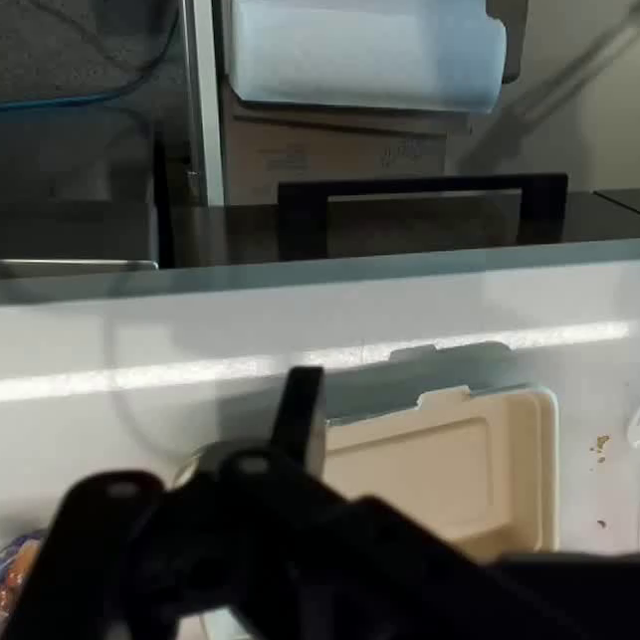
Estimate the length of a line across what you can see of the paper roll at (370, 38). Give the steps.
Physical size ≈ 25.2 cm
Edge pixels: (226, 38), (507, 38)
Size in pixels = 507 - 226 = 281 px
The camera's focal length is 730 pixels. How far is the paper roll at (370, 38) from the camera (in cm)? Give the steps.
Depth = focal length · physical size / size in pixels = 730 · 25.2 / 281 = 65.5 cm
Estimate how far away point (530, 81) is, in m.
0.89
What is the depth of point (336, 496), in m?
0.10
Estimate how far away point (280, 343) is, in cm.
40.6
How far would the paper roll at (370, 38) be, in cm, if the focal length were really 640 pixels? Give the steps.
Depth = focal length · physical size / size in pixels = 640 · 25.2 / 281 = 57.4 cm
